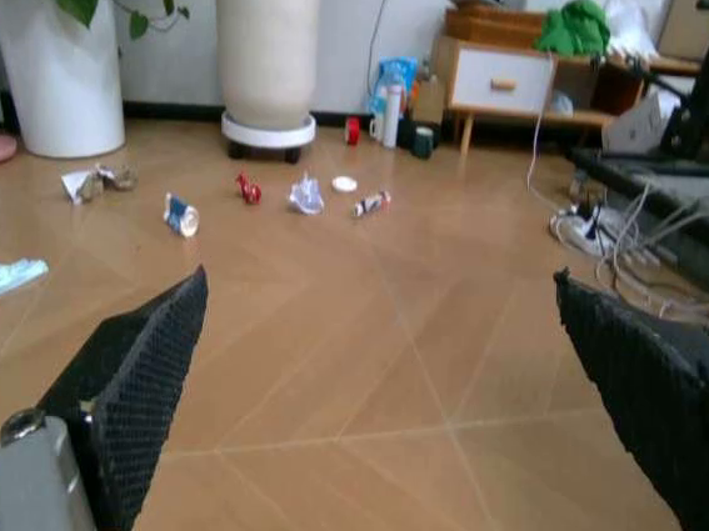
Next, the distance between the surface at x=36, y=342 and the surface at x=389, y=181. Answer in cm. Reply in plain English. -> The Euclidean distance from the surface at x=36, y=342 to the surface at x=389, y=181 measures 120.8 centimetres.
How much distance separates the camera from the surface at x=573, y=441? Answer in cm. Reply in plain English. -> The depth of the surface at x=573, y=441 is 72.6 centimetres.
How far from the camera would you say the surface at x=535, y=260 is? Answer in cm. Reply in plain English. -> The surface at x=535, y=260 appears at a camera distance of 124.8 centimetres.
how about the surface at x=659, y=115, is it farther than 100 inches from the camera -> no
